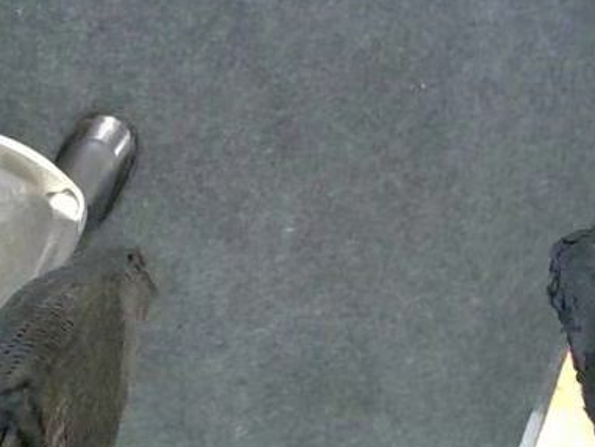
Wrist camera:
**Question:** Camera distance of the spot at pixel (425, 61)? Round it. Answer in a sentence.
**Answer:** Relative to the camera, the spot at pixel (425, 61) sits at a depth of 25 inches.

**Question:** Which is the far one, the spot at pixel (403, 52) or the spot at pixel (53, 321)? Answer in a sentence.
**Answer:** Between the spot at pixel (53, 321) and the spot at pixel (403, 52), the one that lies farther from the camera is the spot at pixel (403, 52).

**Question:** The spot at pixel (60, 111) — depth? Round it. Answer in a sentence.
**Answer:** The spot at pixel (60, 111) sits 24 inches from the camera.

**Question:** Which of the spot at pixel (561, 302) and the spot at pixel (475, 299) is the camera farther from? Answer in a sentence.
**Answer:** Measured from the camera, the farther of the spot at pixel (561, 302) and the spot at pixel (475, 299) is the spot at pixel (475, 299).

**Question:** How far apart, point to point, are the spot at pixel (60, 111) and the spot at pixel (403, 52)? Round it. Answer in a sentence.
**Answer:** The spot at pixel (403, 52) lies at a distance from the spot at pixel (60, 111) of about 14 inches.

